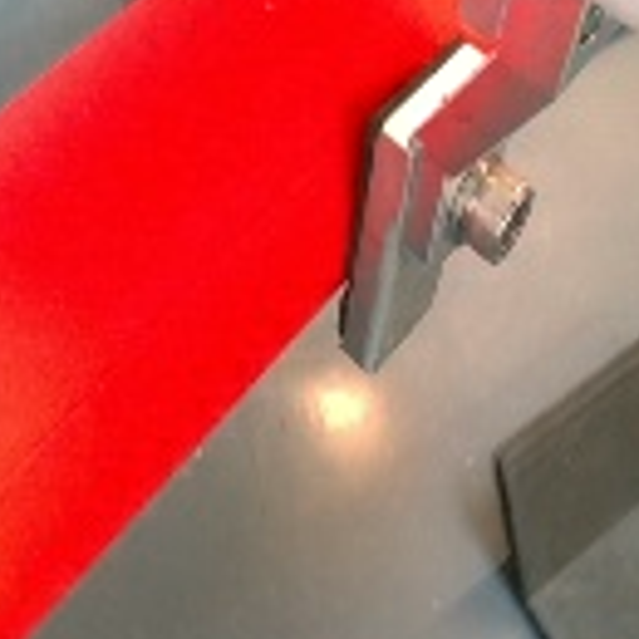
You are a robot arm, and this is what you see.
Query: Where along the depth axis is pixel (100,356), counting from the camera?
Options: 2 inches | 4 inches
Result: 4 inches
Query: Distance of pixel (331,361) from the lens?
Options: 12 inches | 7 inches
Result: 12 inches
Query: Compute the depth of pixel (287,552) in camera coordinates.
Options: 10 inches | 21 inches
Result: 10 inches
Query: Tell me the distance from the viewpoint to pixel (518,602).
Options: 5 inches | 10 inches | 3 inches
Result: 10 inches
Query: How distant is pixel (100,356) from pixel (287,552)?
Options: 14 inches | 7 inches | 10 inches
Result: 7 inches
Query: Which one is deeper in the image, pixel (243,164) or pixel (454,469)?
Options: pixel (243,164) | pixel (454,469)
Result: pixel (454,469)
Query: Please tell me the depth of pixel (361,184) as seen from the camera.
Options: 5 inches | 3 inches | 2 inches | 1 inch
Result: 5 inches
